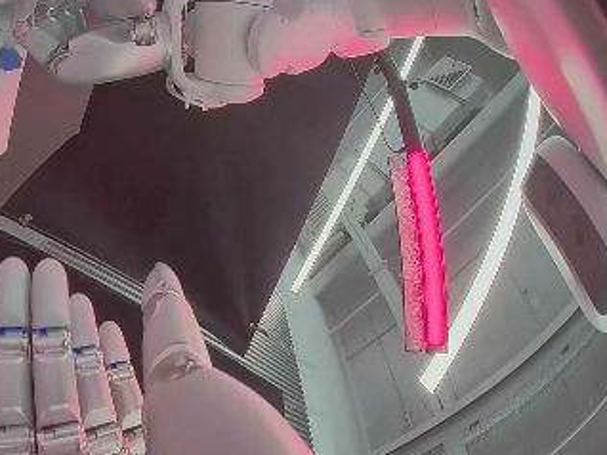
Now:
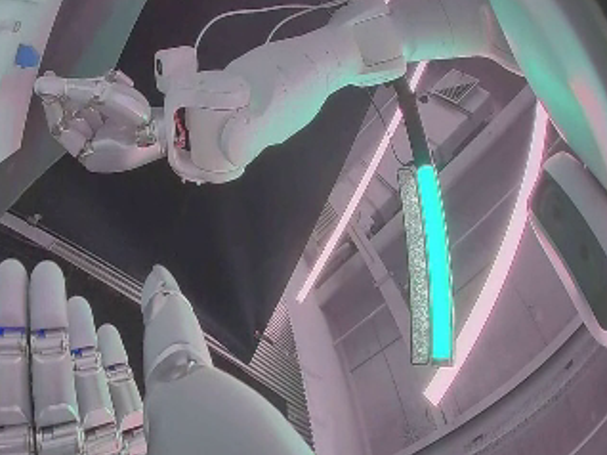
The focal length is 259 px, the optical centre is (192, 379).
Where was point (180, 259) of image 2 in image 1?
[175, 256]
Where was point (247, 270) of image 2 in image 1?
[240, 262]
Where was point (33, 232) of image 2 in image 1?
[24, 232]
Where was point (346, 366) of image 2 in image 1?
[342, 355]
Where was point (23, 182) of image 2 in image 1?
[12, 184]
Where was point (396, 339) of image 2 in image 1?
[391, 327]
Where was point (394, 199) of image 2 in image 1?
[387, 187]
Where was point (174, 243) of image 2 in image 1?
[166, 238]
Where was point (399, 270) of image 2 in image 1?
[393, 258]
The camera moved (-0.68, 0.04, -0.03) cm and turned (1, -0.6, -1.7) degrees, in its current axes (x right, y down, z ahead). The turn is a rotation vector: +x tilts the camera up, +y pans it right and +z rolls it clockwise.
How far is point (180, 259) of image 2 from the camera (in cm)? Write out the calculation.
In image 1: (175, 256)
Lens distortion: too large to triangulate
Depth ≈ 112.0 cm
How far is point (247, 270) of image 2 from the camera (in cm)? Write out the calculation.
In image 1: (240, 262)
Lens distortion: too large to triangulate
Depth ≈ 124.9 cm
